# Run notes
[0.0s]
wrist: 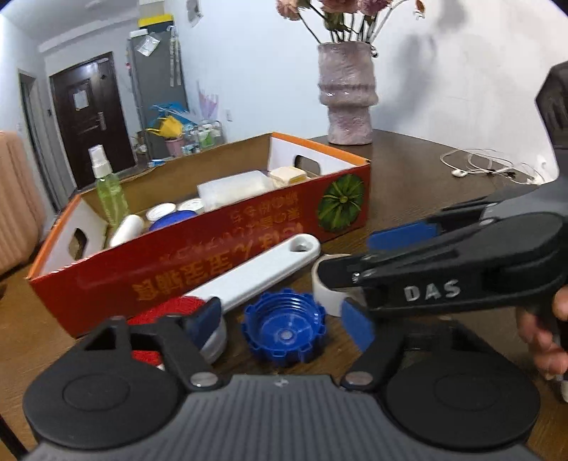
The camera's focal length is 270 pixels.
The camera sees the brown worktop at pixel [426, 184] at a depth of 356 millimetres.
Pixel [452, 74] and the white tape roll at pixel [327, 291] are 627 millimetres apart.
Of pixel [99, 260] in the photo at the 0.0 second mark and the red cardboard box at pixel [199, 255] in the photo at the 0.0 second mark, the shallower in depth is pixel [99, 260] in the photo at the 0.0 second mark.
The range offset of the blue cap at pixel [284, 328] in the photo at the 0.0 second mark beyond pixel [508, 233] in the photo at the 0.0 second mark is 97 millimetres.
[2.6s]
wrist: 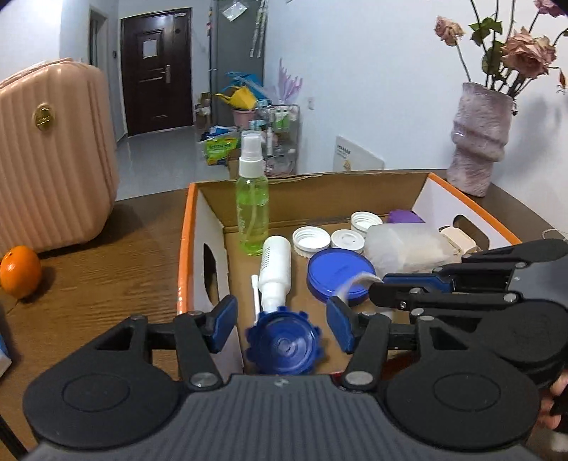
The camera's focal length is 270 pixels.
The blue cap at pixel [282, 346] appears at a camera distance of 151 millimetres.
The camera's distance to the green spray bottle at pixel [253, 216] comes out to 260 millimetres.
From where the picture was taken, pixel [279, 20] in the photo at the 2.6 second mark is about 1794 millimetres away.
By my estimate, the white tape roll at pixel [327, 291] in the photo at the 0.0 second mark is 173 millimetres from the camera.
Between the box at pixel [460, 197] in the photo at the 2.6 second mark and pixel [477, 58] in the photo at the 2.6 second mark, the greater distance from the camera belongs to pixel [477, 58] in the photo at the 2.6 second mark.
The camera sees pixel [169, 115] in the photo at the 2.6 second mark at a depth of 3845 millimetres.
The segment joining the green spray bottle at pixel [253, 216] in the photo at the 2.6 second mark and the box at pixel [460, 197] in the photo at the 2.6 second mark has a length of 267 millimetres.
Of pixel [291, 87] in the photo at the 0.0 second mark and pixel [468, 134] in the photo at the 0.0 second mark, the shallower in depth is pixel [468, 134] in the photo at the 0.0 second mark.
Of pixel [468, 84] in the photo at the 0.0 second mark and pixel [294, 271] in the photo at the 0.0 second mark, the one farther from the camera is pixel [468, 84] in the photo at the 0.0 second mark.
